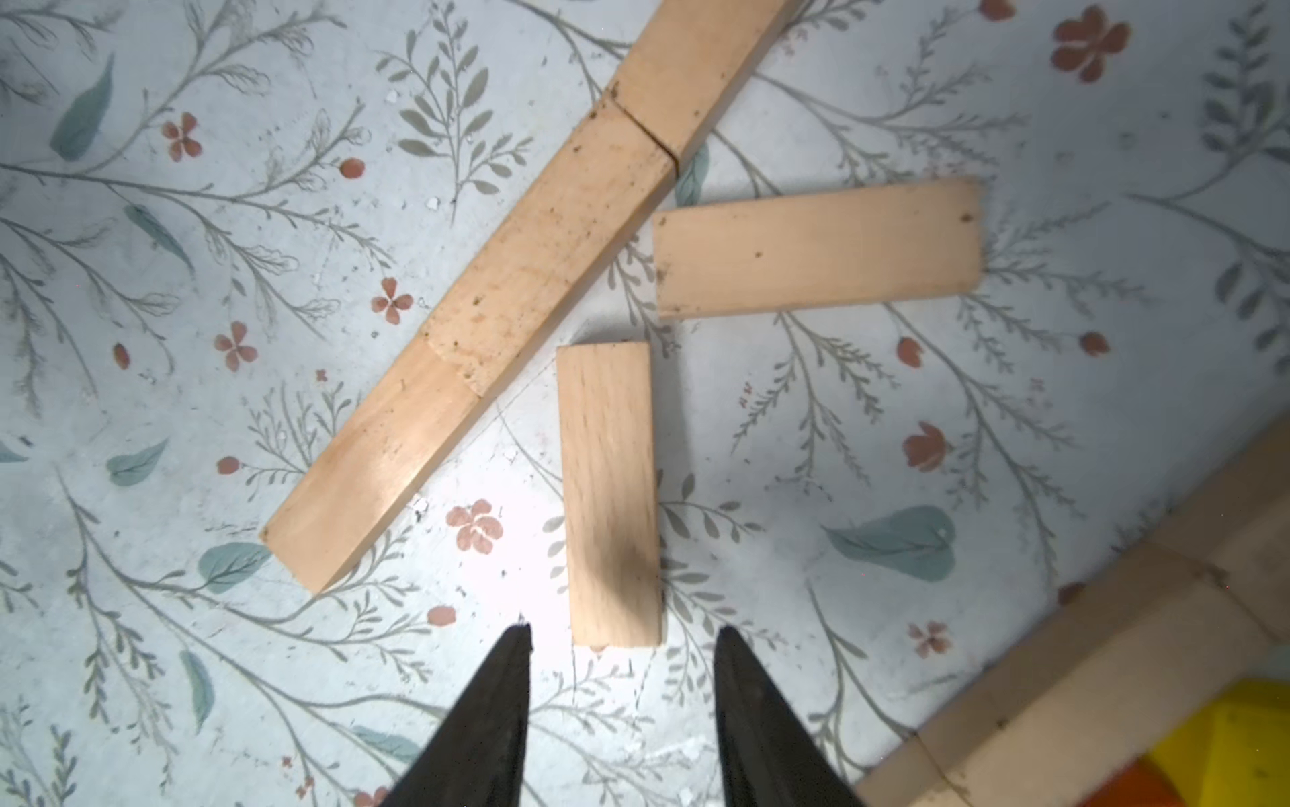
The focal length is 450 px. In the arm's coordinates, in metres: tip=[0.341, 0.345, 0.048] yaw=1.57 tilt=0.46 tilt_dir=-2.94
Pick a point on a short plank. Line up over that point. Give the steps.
Short plank: pixel (607, 489)
Where the gripper would land: (636, 601)
Offset right in the picture: about -0.008 m
Offset up in the picture: about 0.027 m
Picture right, in the arm's axes = (cos(yaw), sin(yaw)) = (cos(1.57), sin(1.57)) = (0.001, 1.000)
Picture up, in the arm's axes = (-sin(yaw), cos(yaw)) = (-1.000, 0.001)
Move = offset right * picture right + offset up * picture up = -0.008 * (0.001, 1.000) + 0.027 * (-1.000, 0.001) = (-0.027, -0.008) m
New position = tip + move = (0.341, 0.345) + (-0.027, -0.008) = (0.314, 0.337) m
Distance to move = sqrt((-0.027)^2 + (-0.008)^2) = 0.028 m
Lined up to begin with (within 0.02 m)? 0.028 >= 0.02, so no
